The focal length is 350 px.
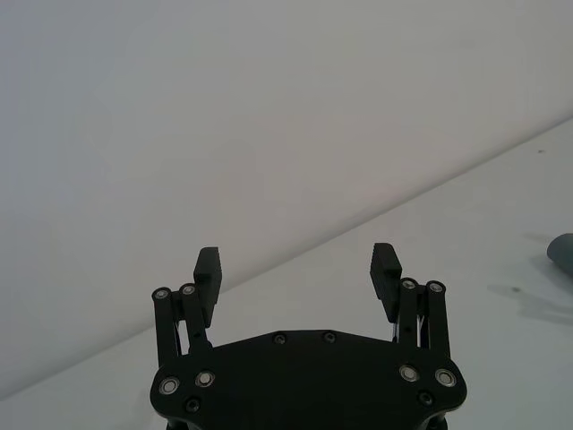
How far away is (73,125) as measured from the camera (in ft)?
0.878

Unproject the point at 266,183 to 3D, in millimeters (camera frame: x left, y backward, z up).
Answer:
(20, -365, 34)

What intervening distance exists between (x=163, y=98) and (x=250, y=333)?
0.211 meters

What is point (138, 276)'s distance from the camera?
34.2cm

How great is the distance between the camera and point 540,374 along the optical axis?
24.5 cm

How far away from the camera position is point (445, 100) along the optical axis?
1.540 ft

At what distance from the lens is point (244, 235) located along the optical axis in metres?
0.375

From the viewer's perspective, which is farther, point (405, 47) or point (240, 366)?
point (405, 47)

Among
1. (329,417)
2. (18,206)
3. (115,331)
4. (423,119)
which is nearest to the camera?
(329,417)

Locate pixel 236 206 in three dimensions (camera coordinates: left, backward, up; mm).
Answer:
(50, -357, 10)

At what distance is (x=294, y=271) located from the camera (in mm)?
369

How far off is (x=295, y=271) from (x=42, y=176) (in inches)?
9.36

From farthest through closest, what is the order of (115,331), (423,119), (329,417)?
(423,119), (115,331), (329,417)

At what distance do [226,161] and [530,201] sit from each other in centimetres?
37.8

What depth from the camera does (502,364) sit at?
0.254 meters

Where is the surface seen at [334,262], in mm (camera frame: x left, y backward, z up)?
(-51, -375, -50)

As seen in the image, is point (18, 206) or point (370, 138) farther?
point (370, 138)

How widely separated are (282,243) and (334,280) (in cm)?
8.3

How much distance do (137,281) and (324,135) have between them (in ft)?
0.801

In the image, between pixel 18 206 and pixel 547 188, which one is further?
pixel 547 188

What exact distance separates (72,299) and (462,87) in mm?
528

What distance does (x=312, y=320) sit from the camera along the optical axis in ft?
1.013

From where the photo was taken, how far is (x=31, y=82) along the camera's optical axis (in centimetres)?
24.8
